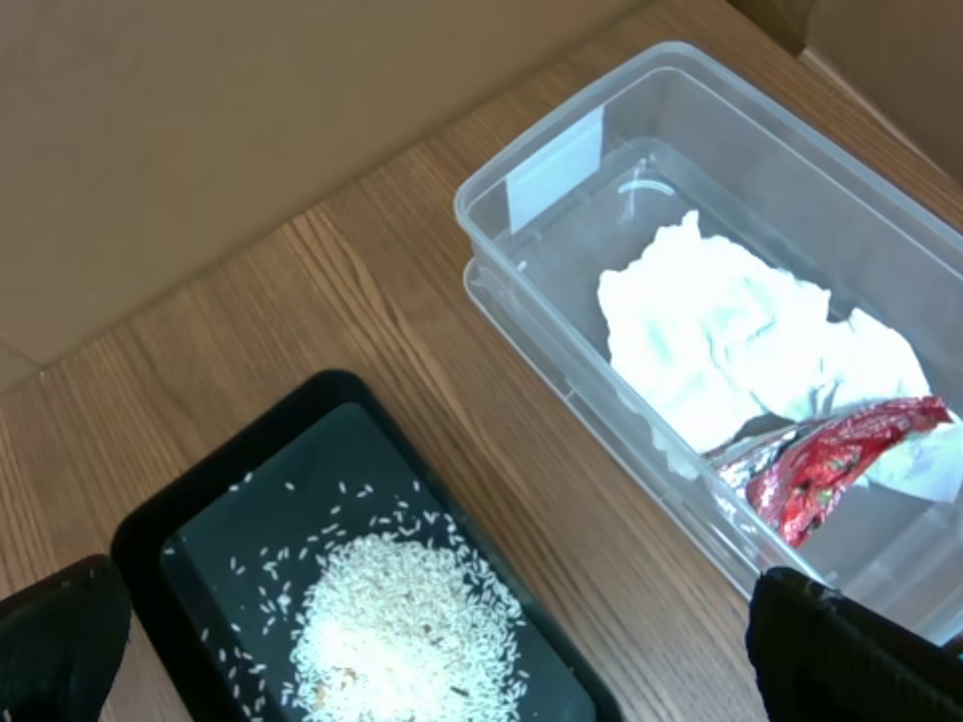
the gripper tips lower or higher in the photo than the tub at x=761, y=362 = lower
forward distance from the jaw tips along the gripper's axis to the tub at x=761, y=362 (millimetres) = 296
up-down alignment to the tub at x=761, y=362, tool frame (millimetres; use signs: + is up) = -106
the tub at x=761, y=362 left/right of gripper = right
